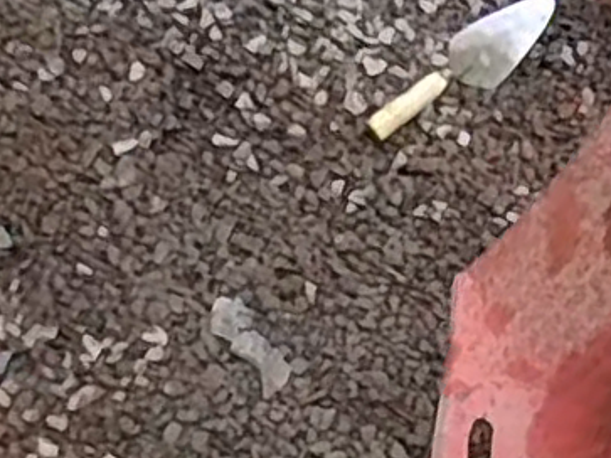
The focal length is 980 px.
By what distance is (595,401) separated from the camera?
862 mm

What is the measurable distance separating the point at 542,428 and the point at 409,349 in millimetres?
426

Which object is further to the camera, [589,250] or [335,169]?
[335,169]

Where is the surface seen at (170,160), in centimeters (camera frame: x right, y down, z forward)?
(-18.7, -9.6, 143.7)

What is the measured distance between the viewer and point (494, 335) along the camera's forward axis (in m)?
0.972

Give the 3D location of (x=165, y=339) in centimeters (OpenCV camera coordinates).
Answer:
(-17.6, 14.2, 128.6)

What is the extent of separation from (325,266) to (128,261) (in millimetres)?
263

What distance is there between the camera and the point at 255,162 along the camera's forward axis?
1.444 metres

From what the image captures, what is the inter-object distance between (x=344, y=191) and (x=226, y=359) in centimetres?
30.3

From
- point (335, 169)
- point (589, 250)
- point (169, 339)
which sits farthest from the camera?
point (335, 169)

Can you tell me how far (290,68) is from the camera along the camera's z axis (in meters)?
1.459

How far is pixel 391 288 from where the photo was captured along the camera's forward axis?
1.354 meters

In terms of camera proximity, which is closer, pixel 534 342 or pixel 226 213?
pixel 534 342

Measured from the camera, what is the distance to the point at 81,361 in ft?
4.125

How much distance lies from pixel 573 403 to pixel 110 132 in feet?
2.653

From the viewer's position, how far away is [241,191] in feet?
4.693

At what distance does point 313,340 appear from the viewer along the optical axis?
1301mm

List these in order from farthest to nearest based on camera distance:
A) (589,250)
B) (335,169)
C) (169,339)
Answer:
(335,169) > (169,339) > (589,250)

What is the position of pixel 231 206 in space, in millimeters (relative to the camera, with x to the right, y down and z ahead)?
(-102, -32, 1423)

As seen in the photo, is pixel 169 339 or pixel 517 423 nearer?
pixel 517 423

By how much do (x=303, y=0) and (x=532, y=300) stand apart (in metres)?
0.719

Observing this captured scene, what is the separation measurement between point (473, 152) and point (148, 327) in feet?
1.686

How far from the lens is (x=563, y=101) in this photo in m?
1.449
